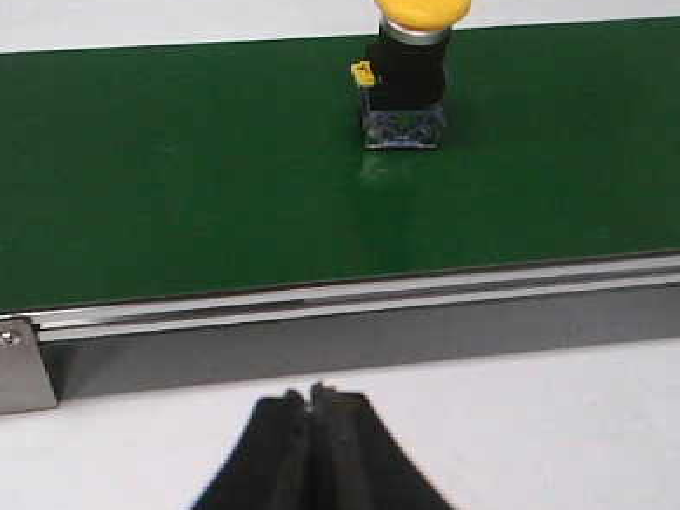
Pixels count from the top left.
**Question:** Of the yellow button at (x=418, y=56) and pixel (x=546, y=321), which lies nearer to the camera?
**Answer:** The yellow button at (x=418, y=56) is nearer the lens.

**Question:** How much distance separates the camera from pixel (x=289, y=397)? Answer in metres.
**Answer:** Roughly 0.117 m from the viewpoint.

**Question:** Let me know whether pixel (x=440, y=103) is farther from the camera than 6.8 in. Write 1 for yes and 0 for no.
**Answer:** 1

